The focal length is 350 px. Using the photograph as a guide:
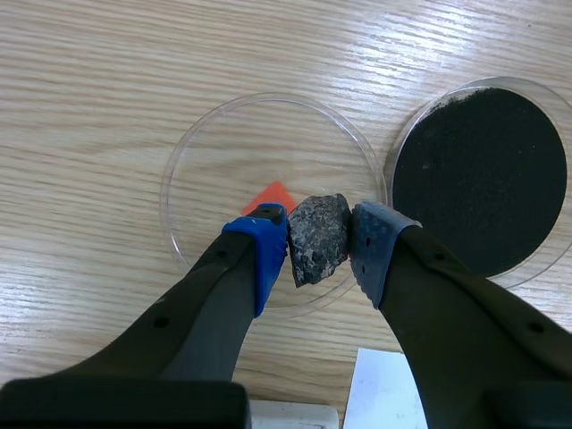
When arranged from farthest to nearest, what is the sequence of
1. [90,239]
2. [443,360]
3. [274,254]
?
1. [90,239]
2. [274,254]
3. [443,360]

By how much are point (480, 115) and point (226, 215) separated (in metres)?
0.12

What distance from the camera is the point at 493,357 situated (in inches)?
2.97

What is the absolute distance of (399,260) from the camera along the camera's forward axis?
11.1 centimetres

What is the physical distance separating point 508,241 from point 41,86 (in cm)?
21.3

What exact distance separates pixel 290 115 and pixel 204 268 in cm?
8.3

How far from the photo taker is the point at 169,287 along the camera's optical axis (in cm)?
15.7

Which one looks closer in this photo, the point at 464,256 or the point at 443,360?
the point at 443,360

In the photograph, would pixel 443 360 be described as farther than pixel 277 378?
No

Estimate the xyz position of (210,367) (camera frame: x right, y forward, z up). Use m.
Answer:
(-0.020, 0.087, -0.037)

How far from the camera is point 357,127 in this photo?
153 millimetres

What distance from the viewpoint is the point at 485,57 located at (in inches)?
6.02

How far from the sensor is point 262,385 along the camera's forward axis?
16.7 centimetres

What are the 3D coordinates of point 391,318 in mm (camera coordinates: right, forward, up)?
(35, 121, -34)

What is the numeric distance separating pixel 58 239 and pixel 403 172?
15.2cm

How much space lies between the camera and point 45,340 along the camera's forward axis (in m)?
0.16

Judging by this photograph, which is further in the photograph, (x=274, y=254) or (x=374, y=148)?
(x=374, y=148)

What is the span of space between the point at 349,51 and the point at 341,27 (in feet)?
0.03

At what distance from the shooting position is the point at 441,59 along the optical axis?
15.2 centimetres

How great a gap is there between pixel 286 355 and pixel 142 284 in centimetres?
7.4

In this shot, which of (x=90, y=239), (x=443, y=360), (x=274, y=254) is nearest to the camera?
(x=443, y=360)

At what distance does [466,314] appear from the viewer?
84 millimetres

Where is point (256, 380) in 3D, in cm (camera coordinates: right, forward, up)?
(-1.5, 16.7, -7.6)
